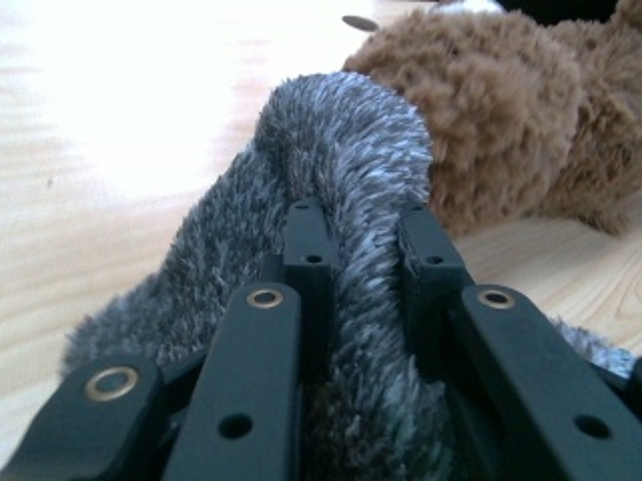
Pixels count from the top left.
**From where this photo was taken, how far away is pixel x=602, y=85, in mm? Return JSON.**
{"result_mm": 267}

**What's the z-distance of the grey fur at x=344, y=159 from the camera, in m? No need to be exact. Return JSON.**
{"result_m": 0.10}

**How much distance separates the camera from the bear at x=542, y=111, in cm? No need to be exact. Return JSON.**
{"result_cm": 21}

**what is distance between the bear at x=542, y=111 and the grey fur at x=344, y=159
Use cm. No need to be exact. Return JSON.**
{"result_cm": 15}

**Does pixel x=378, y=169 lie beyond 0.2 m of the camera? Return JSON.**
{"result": false}

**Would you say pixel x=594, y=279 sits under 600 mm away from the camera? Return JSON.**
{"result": true}

